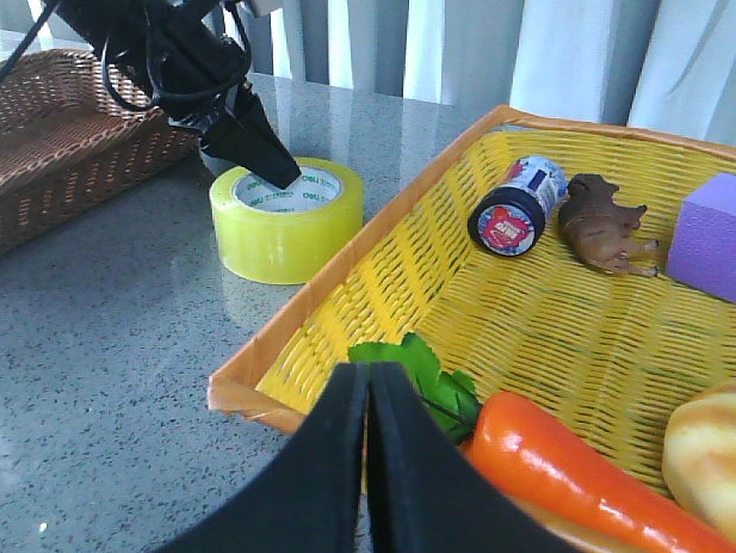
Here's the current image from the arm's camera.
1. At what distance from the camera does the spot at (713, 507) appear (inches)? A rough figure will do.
9 inches.
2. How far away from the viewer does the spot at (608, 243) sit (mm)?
404 millimeters.
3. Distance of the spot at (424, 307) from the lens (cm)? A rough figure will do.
37 centimeters.
